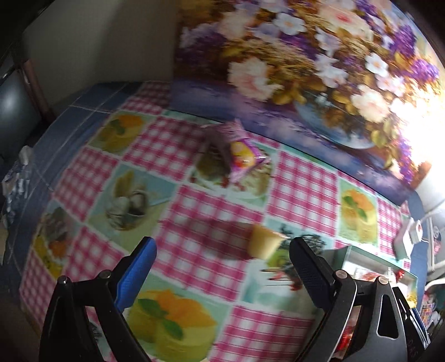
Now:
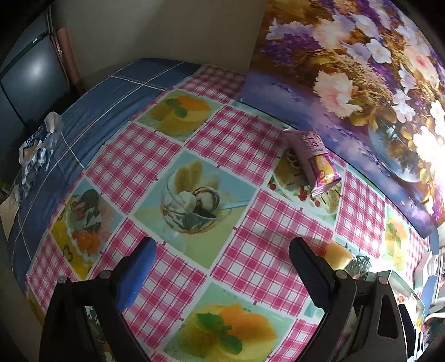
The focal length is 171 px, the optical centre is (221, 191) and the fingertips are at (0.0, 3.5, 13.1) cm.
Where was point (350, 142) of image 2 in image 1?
[278, 122]
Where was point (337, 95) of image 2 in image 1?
[253, 81]
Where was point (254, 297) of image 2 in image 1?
[184, 283]
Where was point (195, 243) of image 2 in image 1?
[130, 237]
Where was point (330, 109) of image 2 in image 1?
[249, 95]
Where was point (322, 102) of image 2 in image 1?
[240, 91]
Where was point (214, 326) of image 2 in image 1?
[154, 311]
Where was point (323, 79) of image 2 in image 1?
[235, 69]
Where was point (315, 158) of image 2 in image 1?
[229, 145]
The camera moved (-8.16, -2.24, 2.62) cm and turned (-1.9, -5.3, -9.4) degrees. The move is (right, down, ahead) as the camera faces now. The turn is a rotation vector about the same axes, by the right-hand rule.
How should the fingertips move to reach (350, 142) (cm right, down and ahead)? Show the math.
Match in image 1: (278, 122)
Lens distortion: too large to triangulate
Estimated depth ≈ 22.3 cm
Right of the camera ≈ 22.1 cm
Down from the camera ≈ -8.4 cm
From the fingertips = (right, down, depth) − fingertips = (22.1, -8.4, 22.3) − (0.0, 3.5, 13.1) = (22.1, -11.9, 9.2) cm
Would closing now pinch that exact spot? no
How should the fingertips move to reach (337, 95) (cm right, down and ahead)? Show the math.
Match in image 1: (253, 81)
Lens distortion: too large to triangulate
Estimated depth ≈ 19.1 cm
Right of the camera ≈ 18.1 cm
Down from the camera ≈ -14.9 cm
From the fingertips = (right, down, depth) − fingertips = (18.1, -14.9, 19.1) − (0.0, 3.5, 13.1) = (18.1, -18.4, 6.0) cm
Would closing now pinch that exact spot? no
